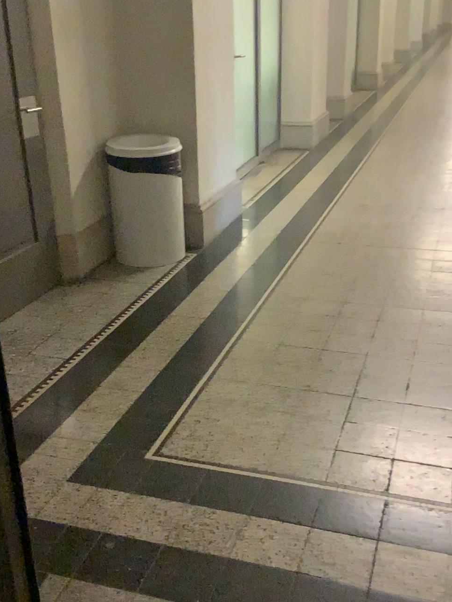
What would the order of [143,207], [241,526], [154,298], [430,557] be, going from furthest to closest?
[143,207]
[154,298]
[241,526]
[430,557]

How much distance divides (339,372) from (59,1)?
94.8 inches

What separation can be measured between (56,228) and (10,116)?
66 centimetres

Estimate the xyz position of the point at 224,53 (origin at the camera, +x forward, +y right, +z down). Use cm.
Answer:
(490, -1, -162)

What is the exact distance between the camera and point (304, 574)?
2.06 meters

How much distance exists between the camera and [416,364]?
323 cm

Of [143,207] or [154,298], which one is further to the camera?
[143,207]

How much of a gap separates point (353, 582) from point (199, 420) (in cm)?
98

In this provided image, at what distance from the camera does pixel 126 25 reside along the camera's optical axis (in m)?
4.55

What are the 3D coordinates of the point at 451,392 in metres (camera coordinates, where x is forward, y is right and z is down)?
(3.00, 0.91, 0.37)

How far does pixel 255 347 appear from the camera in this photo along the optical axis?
344 cm

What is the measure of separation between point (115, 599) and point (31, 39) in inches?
111

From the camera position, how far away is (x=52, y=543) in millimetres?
2214

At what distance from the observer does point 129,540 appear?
2213mm

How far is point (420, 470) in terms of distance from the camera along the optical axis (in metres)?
2.52

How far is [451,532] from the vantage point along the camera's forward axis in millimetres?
2209

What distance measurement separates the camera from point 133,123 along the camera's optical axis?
4.75m

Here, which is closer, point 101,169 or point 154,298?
point 154,298

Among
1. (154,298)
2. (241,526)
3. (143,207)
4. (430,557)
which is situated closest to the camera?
(430,557)

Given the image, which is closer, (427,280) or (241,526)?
(241,526)

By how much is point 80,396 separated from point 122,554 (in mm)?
991

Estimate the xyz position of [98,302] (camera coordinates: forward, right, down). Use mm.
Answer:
(4018, -692, 7)

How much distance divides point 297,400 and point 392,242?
2.16 metres
